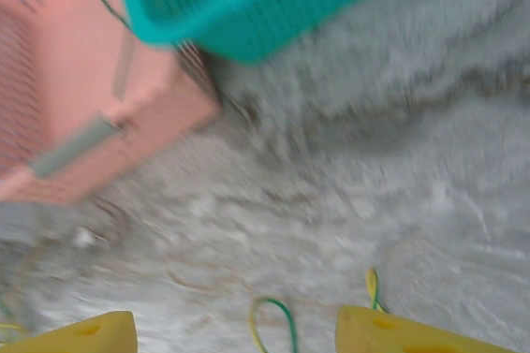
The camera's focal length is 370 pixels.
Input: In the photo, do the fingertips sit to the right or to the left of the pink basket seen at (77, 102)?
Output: right
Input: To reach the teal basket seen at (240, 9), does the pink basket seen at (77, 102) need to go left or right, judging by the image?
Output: right
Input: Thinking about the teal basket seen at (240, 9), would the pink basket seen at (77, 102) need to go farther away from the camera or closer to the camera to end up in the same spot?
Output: closer
